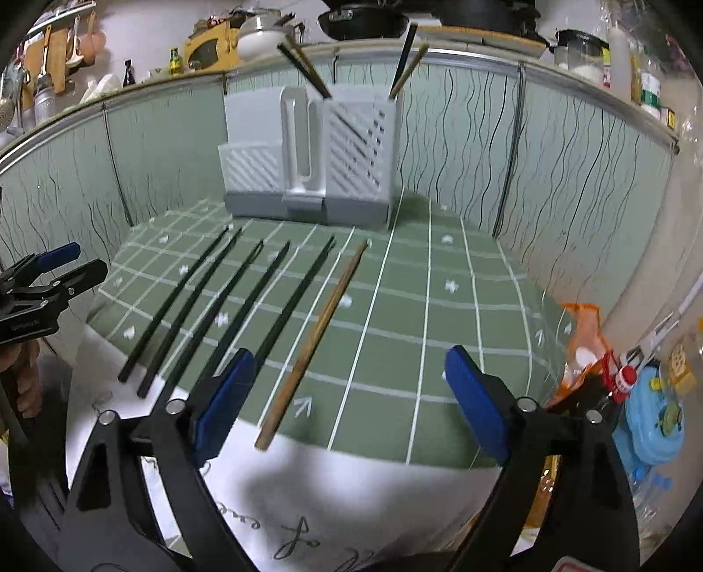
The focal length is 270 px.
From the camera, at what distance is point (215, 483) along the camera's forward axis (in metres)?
0.113

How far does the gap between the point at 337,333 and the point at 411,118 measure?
0.550m

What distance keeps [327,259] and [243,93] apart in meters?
0.256

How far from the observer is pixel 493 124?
17.53 inches

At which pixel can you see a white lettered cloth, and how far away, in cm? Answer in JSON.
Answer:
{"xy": [307, 497], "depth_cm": 11.4}

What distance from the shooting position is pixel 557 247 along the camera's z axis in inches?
19.62

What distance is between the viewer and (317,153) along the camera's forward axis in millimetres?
297

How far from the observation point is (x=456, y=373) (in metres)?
0.103

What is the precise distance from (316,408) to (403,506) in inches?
3.35

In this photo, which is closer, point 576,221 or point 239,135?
point 239,135

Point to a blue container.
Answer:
(650, 422)

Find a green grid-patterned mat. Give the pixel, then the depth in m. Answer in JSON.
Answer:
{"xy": [395, 316], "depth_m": 0.225}

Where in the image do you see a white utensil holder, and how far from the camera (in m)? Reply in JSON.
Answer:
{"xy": [307, 163], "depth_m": 0.306}

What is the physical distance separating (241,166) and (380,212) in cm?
19.7

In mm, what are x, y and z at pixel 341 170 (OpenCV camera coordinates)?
(-9, -130, 300)

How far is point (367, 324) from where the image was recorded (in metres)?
0.218

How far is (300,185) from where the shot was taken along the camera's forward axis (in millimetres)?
329

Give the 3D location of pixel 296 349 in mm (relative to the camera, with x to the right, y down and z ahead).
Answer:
(-40, 51, 198)

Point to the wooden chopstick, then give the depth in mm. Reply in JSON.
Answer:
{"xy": [314, 343], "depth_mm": 200}

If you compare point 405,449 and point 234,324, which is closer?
point 405,449

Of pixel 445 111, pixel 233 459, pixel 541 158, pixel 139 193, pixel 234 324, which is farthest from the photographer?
pixel 139 193

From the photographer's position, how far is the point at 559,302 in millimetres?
559
